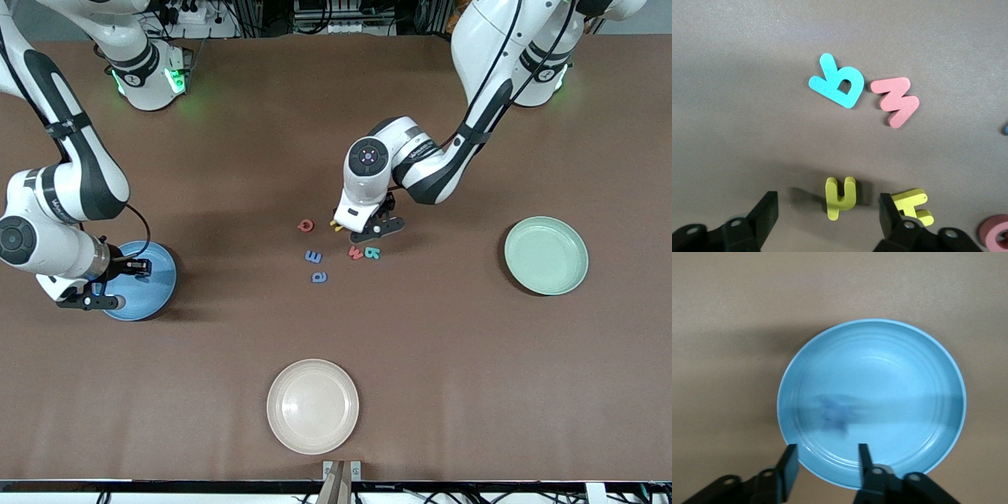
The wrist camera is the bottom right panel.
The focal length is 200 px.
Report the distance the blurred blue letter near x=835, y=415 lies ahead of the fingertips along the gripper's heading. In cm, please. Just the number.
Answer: 7.4
